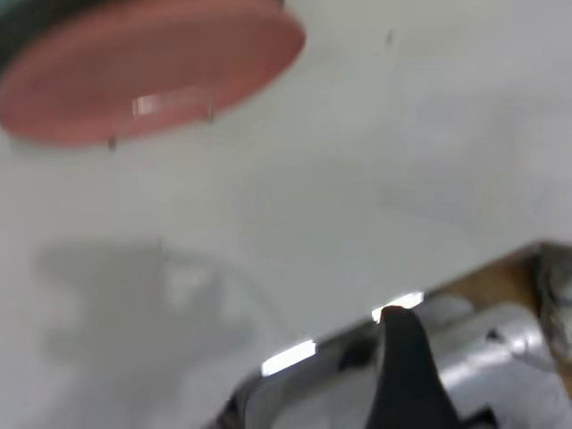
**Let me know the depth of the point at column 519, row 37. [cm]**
56.3 centimetres

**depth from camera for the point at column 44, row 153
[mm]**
433 millimetres

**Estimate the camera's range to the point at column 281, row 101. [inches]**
19.3 inches

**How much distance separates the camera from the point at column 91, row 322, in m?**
0.436 metres

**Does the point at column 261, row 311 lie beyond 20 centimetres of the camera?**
yes

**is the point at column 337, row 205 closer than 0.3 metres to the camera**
no

